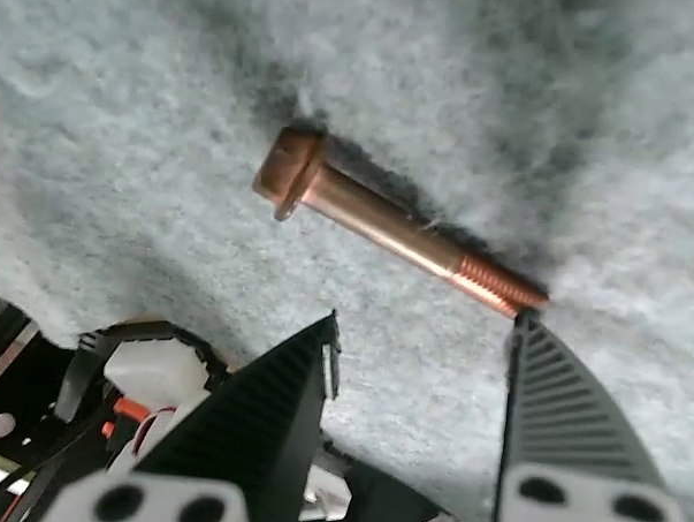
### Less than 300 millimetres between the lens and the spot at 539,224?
Yes.

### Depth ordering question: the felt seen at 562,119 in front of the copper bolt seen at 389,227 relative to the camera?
Yes.

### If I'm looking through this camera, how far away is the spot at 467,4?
9.3 centimetres.

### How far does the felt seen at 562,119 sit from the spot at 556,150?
0.8 centimetres.

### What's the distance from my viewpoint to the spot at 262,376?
11.1 centimetres.

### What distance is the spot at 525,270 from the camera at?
13.6 centimetres.

